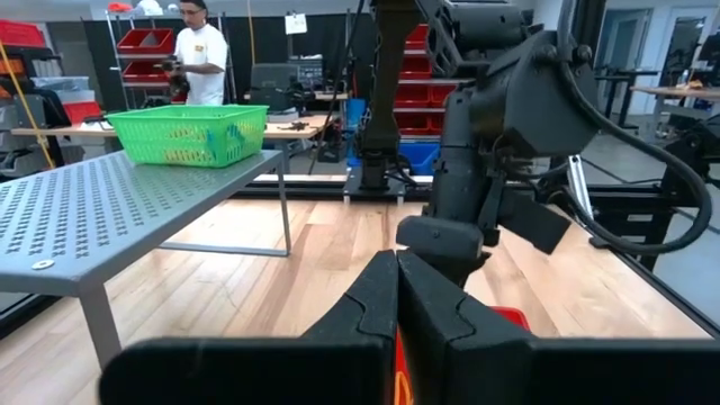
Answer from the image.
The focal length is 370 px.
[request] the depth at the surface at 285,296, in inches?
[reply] Roughly 17.4 inches
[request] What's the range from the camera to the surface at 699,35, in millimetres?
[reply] Roughly 4063 millimetres
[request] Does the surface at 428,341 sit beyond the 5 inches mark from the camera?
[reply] No
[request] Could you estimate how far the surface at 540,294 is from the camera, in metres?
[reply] Roughly 0.435 metres
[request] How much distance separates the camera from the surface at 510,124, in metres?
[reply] Roughly 0.225 metres
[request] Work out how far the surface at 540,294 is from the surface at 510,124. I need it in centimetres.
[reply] Roughly 28.8 centimetres
